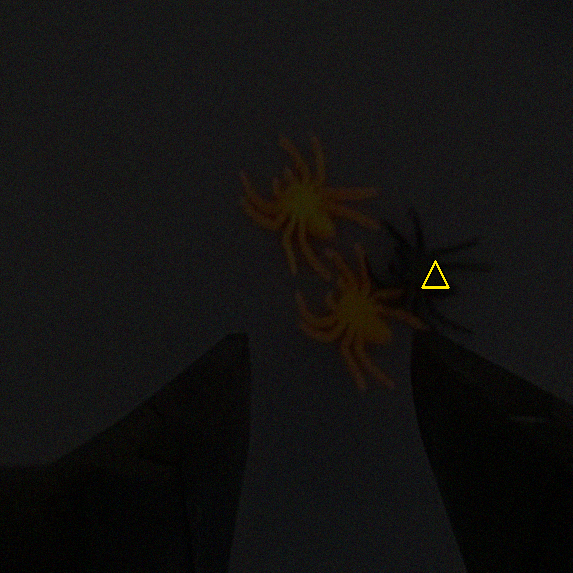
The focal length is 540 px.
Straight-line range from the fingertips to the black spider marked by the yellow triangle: 5 centimetres.
